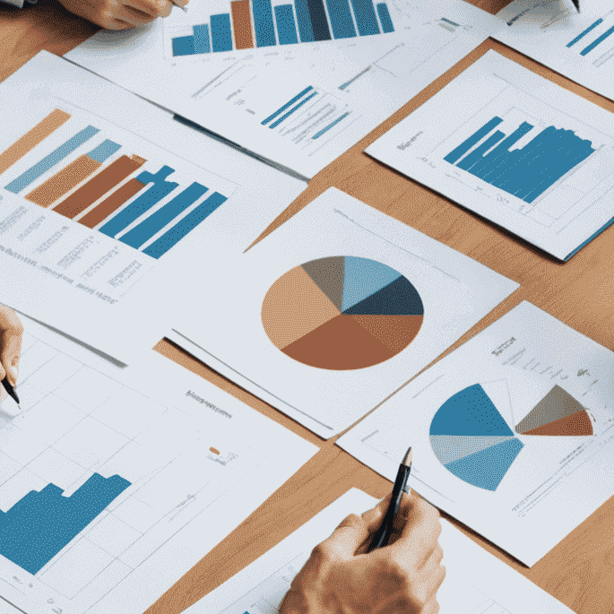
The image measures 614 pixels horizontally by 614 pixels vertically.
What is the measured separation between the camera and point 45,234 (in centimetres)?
175

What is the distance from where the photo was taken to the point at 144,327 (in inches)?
64.1

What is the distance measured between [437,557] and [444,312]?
359 millimetres

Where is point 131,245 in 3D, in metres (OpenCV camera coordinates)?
(-0.22, -0.08, 1.72)

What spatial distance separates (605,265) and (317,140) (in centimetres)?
43

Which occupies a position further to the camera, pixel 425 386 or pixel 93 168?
pixel 93 168

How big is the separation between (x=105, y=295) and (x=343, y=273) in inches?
11.7

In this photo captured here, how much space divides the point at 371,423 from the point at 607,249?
0.40 meters

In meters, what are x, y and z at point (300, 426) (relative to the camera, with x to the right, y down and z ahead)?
(-0.01, 0.14, 1.52)

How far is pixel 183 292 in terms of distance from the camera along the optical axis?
1.66 meters

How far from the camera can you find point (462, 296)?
1621 mm

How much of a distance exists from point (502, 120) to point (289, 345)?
1.55ft

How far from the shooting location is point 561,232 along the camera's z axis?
168 cm

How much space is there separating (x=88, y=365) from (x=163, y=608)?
0.34 metres

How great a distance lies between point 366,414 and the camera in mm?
1522

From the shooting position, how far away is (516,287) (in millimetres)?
1631

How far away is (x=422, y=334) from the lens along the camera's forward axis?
5.21 feet

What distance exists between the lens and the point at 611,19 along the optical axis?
193cm

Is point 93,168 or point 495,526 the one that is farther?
point 93,168

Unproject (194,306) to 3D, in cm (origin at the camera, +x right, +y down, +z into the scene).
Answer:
(-14, 0, 164)
